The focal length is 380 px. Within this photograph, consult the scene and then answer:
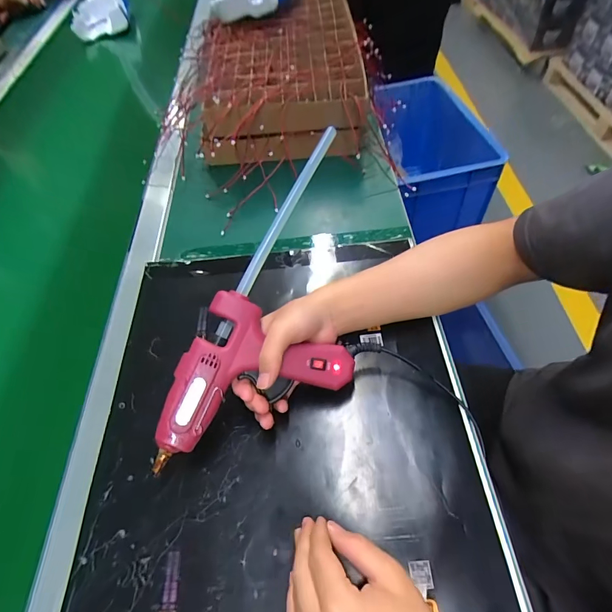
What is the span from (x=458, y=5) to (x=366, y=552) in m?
2.74

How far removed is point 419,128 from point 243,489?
1.12 meters

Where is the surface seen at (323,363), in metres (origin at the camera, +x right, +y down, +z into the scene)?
(0.017, 0.055, 0.356)

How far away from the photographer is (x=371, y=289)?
0.39 m

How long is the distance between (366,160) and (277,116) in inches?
5.96

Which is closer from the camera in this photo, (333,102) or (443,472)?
(443,472)

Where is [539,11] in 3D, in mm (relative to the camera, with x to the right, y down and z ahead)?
(1117, -1410, 1805)

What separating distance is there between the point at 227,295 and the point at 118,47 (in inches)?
46.90

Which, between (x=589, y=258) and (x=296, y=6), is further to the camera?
(x=296, y=6)

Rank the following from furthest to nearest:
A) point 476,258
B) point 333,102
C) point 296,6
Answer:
1. point 296,6
2. point 333,102
3. point 476,258

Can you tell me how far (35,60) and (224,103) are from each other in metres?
0.80

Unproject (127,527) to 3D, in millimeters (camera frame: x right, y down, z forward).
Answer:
(-156, 194, 331)

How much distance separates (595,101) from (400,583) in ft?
7.21

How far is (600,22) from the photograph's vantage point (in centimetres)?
165.8

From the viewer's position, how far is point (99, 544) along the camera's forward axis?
0.32 metres

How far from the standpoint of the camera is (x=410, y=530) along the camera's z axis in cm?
31.4

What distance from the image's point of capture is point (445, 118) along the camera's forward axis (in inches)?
43.97

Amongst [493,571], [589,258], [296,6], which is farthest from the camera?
[296,6]

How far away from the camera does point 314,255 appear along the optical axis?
501mm

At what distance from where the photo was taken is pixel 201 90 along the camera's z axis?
0.59 m

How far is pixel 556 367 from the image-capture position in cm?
51.4

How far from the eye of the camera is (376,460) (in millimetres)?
348

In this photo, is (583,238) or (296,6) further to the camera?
(296,6)
